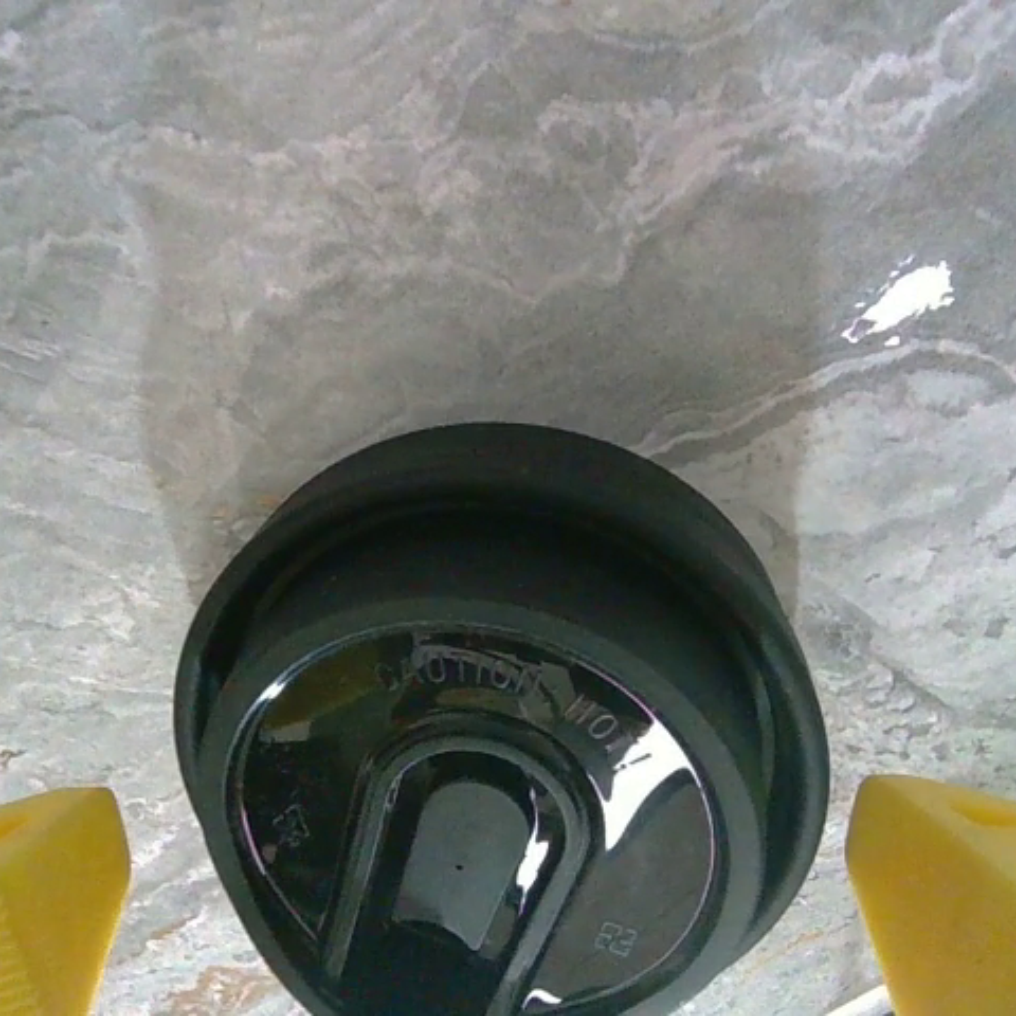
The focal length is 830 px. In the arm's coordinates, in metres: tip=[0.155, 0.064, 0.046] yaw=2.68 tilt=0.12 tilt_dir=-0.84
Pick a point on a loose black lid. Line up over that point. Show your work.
Loose black lid: pixel (498, 741)
Where the gripper would land: (491, 797)
Offset right in the picture ≈ 0.002 m
Offset up in the picture ≈ 0.008 m
Picture right, in the arm's axes = (cos(yaw), sin(yaw)) = (cos(2.68), sin(2.68)) = (-0.895, 0.445)
Picture up, in the arm's axes = (-sin(yaw), cos(yaw)) = (-0.445, -0.895)
Move = offset right * picture right + offset up * picture up = 0.002 * (-0.895, 0.445) + 0.008 * (-0.445, -0.895) = (-0.005, -0.006) m
Goal = tip + move = (0.155, 0.064) + (-0.005, -0.006) = (0.150, 0.058) m
Length of the move = sqrt((-0.005)^2 + (-0.006)^2) = 0.008 m
Lined up before the move (within 0.02 m)? 0.008 < 0.02, so yes
